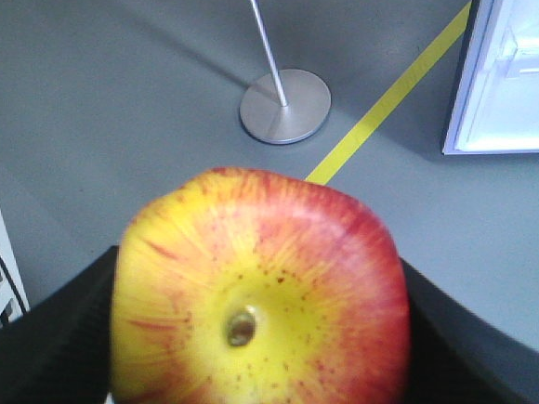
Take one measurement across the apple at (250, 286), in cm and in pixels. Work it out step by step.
Actual span ~ 5.9 cm
Endpoints: (114, 286), (404, 286)
Apparent span = 404 - 114 = 290 px
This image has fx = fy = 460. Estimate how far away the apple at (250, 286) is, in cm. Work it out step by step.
Distance = focal length * actual span / apparent span = 460 * 5.9 / 290 = 9.4 cm
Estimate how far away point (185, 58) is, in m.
1.635
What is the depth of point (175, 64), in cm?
163.0
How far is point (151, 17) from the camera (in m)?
1.806
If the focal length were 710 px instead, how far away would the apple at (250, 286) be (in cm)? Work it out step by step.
Distance = focal length * actual span / apparent span = 710 * 5.9 / 290 = 14.4 cm
